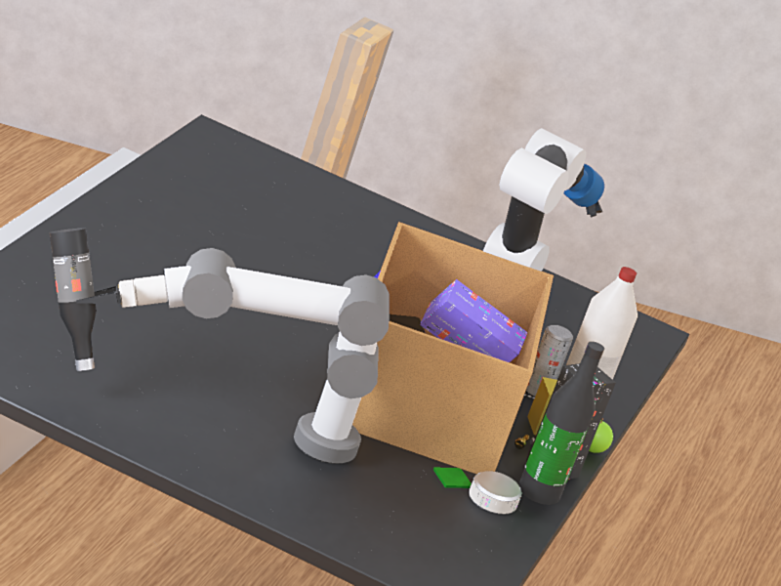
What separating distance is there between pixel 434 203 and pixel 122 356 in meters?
2.911

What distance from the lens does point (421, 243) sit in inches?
181.20

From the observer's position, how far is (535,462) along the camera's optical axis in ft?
14.091

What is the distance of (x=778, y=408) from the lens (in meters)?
6.963

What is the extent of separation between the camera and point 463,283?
15.170ft

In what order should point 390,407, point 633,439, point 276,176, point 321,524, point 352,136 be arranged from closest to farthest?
point 321,524 → point 390,407 → point 276,176 → point 352,136 → point 633,439

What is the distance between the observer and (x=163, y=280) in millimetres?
4133

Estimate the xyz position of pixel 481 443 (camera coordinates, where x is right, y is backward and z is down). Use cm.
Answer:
(15.7, -431.2, 25.9)

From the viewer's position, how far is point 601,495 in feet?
20.505

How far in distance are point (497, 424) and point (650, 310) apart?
3037 mm

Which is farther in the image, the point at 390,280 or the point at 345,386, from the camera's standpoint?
the point at 390,280

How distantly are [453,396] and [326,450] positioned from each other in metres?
0.244

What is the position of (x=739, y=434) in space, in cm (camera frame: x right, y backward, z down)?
(94.0, -676.0, 38.0)

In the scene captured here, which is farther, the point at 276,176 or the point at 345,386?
the point at 276,176

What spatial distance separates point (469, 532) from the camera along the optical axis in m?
4.163

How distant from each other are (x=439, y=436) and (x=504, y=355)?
254 mm

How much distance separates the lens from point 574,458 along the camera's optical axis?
4.292 m
